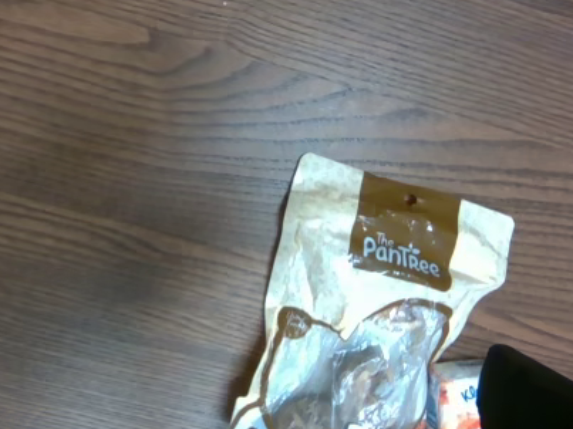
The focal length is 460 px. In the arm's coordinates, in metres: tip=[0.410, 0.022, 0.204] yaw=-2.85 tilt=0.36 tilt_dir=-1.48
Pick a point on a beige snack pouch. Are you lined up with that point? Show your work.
Beige snack pouch: at (393, 254)
Going straight down, the gripper lands at: (205, 226)
Offset right in the picture ≈ 0.116 m
Offset up in the picture ≈ -0.015 m
Picture right, in the arm's axes = (cos(yaw), sin(yaw)) = (cos(-2.85), sin(-2.85)) = (-0.958, -0.287)
Picture up, in the arm's axes = (-sin(yaw), cos(yaw)) = (0.287, -0.958)
Move = offset right × picture right + offset up × picture up = 0.116 × (-0.958, -0.287) + (-0.015) × (0.287, -0.958) = (-0.115, -0.019) m
Goal = tip + move = (0.410, 0.022) + (-0.115, -0.019) = (0.295, 0.003) m
Length of the move = √((-0.115)² + (-0.019)²) = 0.117 m
Lined up (within 0.02 m)? 0.117 ≥ 0.02, so no
